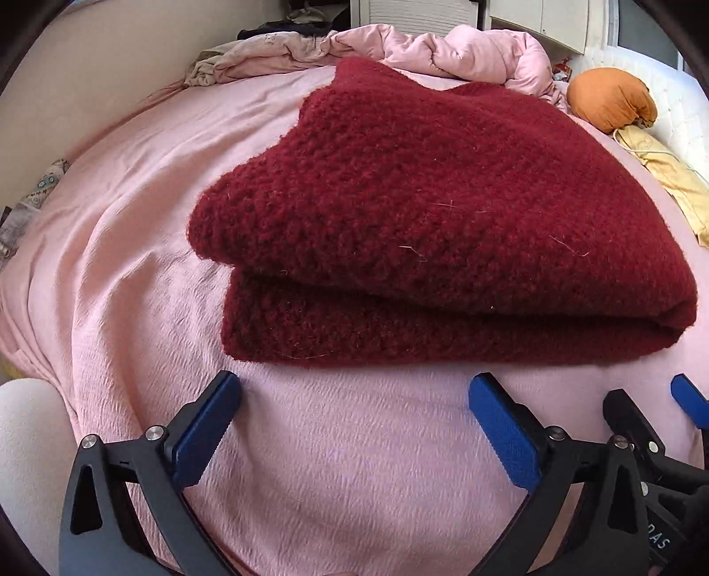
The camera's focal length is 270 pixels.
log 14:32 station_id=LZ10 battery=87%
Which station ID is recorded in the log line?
LZ10
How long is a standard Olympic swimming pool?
50 metres
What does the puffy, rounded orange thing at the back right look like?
A cushion or pillow
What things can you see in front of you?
Folded dark red knit, pink sheet, bunched pink bedding, orange cushion, yellow cloth, white cabinet
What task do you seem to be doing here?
I seem to be folding a dark red knitted garment or blanket on a bed.
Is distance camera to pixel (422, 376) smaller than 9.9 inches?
Yep
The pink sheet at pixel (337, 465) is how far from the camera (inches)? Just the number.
3.4
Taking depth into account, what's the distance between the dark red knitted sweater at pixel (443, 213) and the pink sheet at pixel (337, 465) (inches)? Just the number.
3.6
